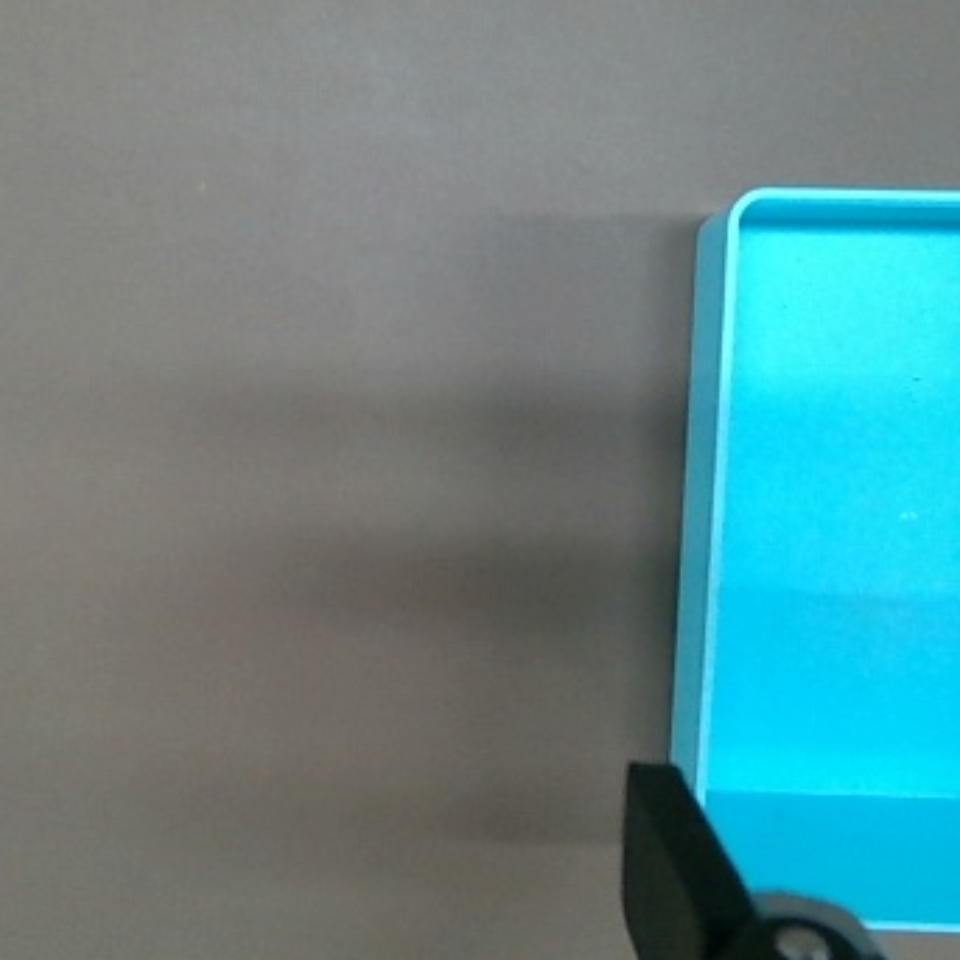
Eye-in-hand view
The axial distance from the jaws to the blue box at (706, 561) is 311 millimetres.
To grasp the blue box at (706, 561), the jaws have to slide right.
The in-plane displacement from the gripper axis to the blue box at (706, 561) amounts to 155 millimetres right and 50 millimetres down.
